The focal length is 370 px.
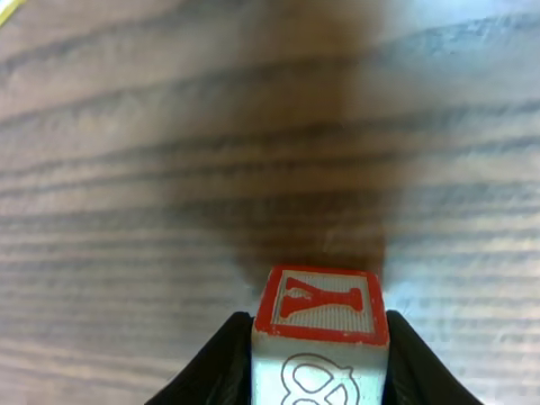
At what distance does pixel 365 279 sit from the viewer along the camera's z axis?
0.306 feet

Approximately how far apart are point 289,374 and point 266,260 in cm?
3.4

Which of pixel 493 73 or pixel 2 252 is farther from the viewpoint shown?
pixel 2 252

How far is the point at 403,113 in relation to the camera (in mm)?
85

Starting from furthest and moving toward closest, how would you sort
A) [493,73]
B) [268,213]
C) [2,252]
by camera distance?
1. [2,252]
2. [268,213]
3. [493,73]

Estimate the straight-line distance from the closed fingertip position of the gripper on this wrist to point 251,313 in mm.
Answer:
25

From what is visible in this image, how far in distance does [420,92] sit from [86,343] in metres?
0.133

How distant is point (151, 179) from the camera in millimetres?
104

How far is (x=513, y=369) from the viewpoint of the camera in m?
0.106

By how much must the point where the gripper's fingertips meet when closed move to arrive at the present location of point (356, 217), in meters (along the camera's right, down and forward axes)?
(0.014, -0.030, 0.002)

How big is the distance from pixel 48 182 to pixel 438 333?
0.122m

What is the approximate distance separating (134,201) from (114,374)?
0.070 m

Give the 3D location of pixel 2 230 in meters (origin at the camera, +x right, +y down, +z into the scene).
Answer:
(-0.081, 0.008, 0.120)

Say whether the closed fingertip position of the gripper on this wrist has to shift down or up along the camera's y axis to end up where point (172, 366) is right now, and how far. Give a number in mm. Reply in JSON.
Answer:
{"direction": "down", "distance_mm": 23}

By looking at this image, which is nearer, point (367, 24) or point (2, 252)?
point (367, 24)

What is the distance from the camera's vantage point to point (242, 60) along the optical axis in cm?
8.7

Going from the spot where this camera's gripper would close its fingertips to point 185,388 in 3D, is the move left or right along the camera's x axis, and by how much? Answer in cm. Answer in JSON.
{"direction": "left", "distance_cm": 2.3}

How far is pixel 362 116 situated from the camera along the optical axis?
8.7cm

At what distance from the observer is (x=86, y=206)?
11.1cm

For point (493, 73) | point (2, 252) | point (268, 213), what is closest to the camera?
point (493, 73)

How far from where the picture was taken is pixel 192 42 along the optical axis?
0.088m

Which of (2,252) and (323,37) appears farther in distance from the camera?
(2,252)

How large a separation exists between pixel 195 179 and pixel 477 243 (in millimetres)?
78

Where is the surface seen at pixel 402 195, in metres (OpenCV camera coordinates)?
(0.034, -0.002, 0.092)

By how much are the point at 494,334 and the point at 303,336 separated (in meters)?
0.066

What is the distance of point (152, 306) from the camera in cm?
12.1

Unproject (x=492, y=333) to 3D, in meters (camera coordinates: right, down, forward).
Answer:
(0.067, 0.039, 0.103)
